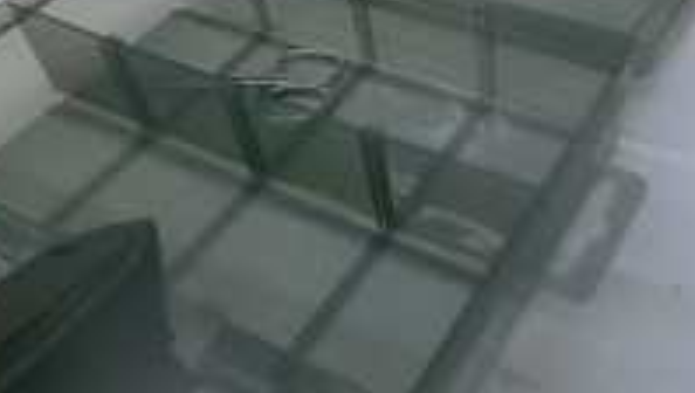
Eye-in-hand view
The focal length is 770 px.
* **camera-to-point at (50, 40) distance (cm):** 27
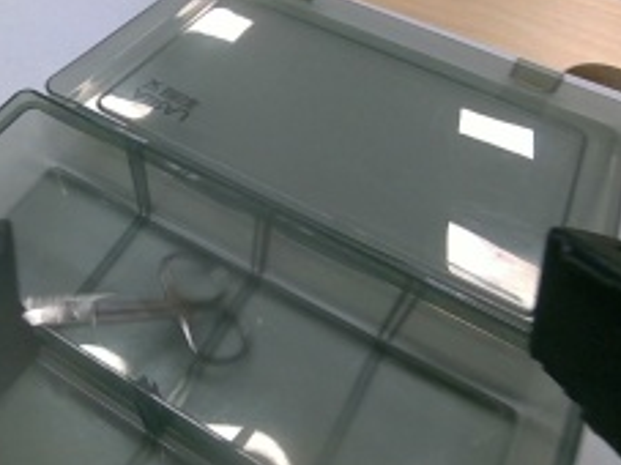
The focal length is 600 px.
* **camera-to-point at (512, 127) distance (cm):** 26
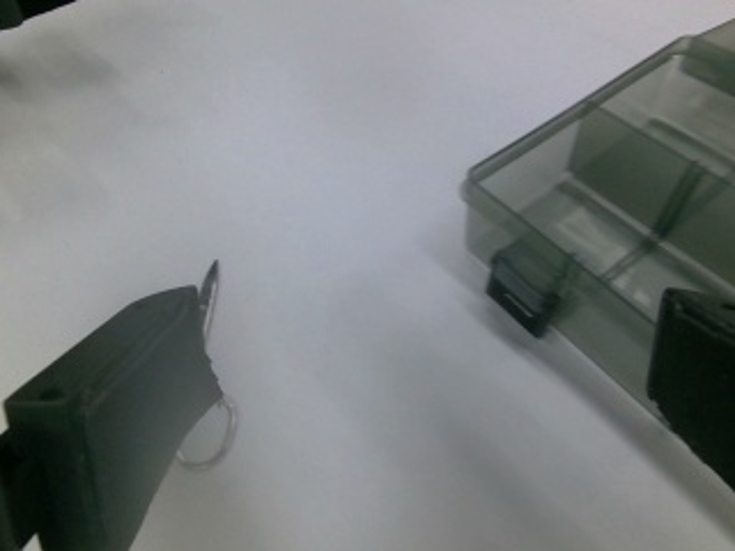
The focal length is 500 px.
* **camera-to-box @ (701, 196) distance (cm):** 17
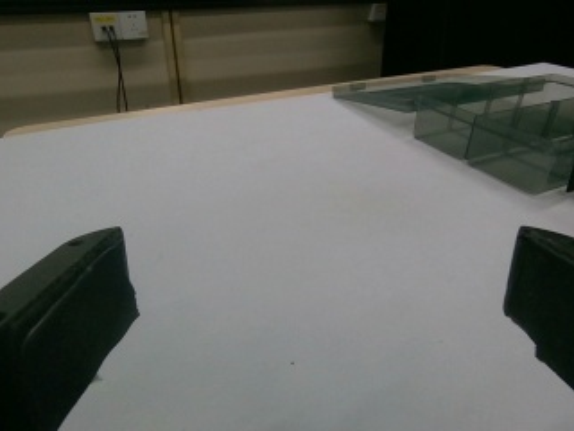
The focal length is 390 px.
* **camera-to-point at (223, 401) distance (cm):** 15
